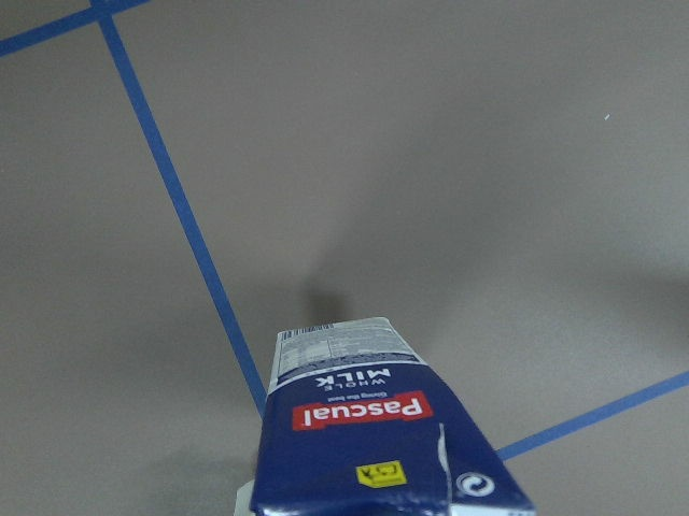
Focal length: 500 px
sensor-to-point at (654,54) distance - 35.8 cm.
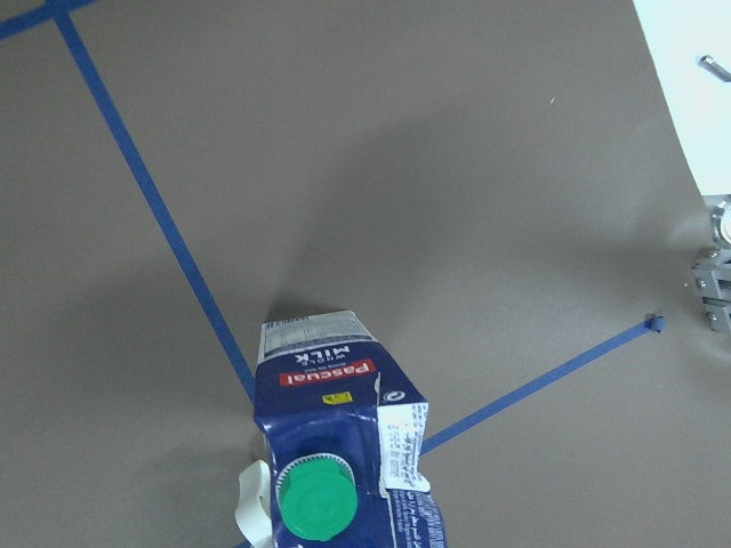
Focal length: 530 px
sensor-to-point at (636,364) distance - 47.5 cm.
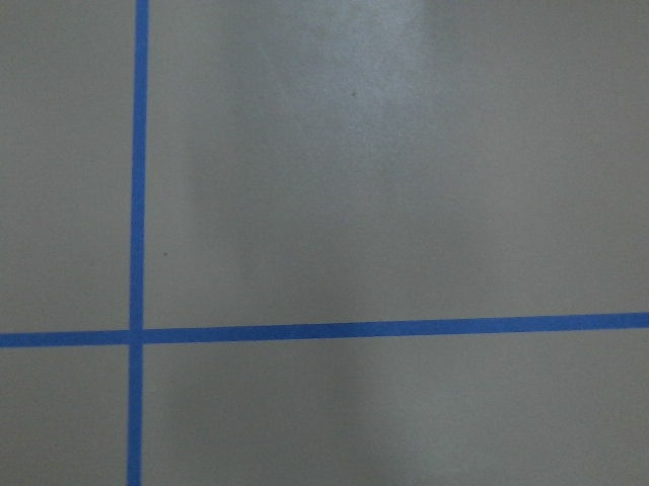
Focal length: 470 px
sensor-to-point at (633,258) distance - 30.9 cm.
